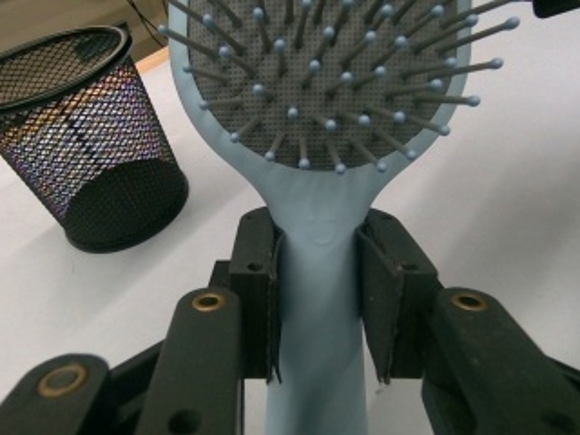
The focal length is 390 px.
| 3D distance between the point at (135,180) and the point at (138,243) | 0.04m |
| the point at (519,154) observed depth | 0.23m |
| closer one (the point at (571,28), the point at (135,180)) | the point at (135,180) |
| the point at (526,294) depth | 0.17m |
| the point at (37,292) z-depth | 0.21m |
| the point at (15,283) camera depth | 0.22m |
